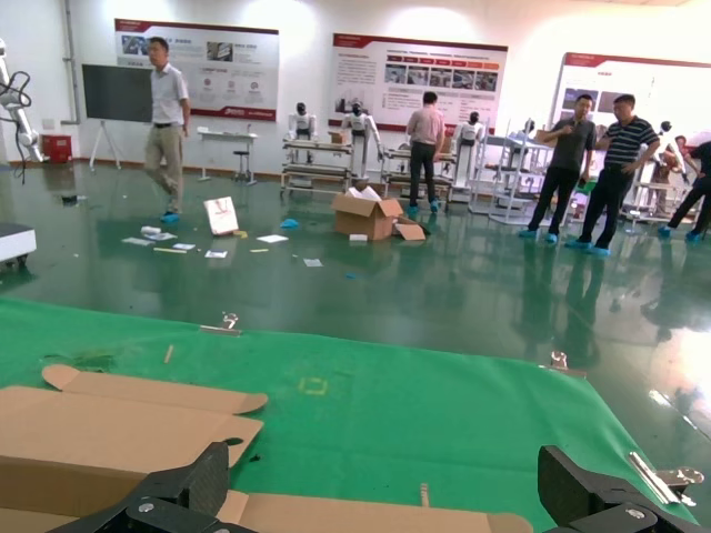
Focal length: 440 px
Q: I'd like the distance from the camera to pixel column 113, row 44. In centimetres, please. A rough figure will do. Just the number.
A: 611
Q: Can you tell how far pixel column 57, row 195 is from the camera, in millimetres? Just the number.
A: 4958
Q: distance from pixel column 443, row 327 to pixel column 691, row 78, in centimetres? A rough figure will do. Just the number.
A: 455
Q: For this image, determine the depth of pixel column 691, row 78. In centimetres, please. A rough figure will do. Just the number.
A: 476
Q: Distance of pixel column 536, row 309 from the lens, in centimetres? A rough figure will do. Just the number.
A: 286
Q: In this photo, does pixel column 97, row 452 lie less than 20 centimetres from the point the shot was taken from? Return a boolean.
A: false
